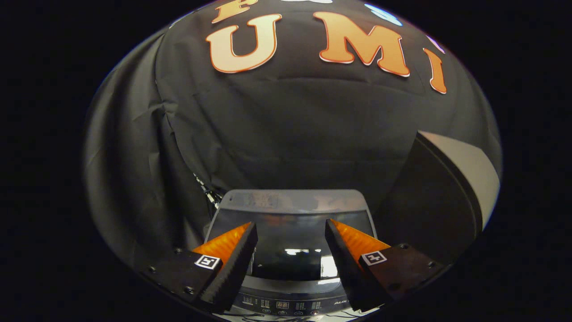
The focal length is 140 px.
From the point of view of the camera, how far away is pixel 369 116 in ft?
1.479

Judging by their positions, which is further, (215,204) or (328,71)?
(215,204)

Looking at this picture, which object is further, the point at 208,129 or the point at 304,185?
the point at 304,185

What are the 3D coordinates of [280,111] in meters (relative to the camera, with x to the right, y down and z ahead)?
(-0.033, -0.217, 0.491)

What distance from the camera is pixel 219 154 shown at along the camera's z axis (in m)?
0.649

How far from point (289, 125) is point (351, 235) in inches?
18.96

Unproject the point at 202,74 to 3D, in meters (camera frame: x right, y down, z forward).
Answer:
(-0.377, -0.439, 0.404)

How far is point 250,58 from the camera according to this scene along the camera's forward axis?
0.361 m

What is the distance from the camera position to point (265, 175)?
692mm

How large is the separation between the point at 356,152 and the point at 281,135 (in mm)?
318

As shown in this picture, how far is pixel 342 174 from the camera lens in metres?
0.630

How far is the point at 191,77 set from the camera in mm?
407

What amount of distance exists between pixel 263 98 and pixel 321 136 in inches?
10.71

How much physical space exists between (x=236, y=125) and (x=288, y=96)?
25.3cm

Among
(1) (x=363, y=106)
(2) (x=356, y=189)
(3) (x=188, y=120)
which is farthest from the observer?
(2) (x=356, y=189)

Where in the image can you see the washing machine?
(291, 250)

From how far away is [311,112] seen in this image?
1.573ft

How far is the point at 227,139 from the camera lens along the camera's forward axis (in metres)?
0.596
